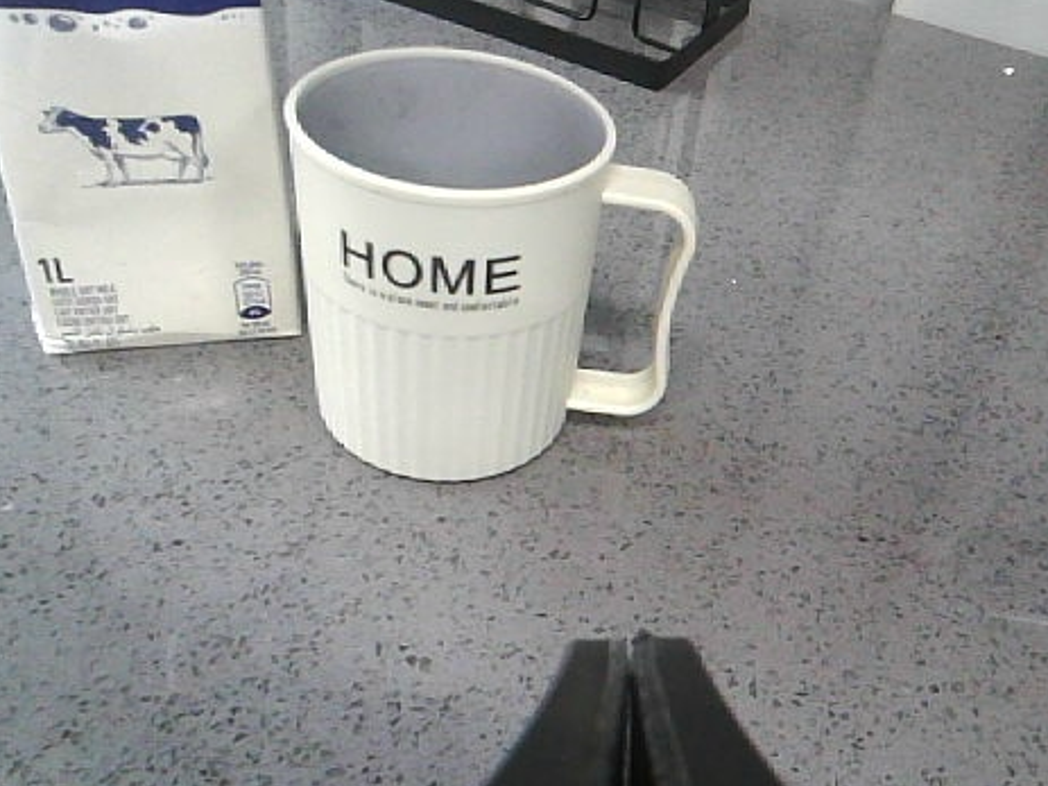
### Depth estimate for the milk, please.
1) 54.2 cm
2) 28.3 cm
2)

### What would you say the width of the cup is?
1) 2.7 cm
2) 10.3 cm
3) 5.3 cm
2)

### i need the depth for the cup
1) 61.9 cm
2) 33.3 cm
2)

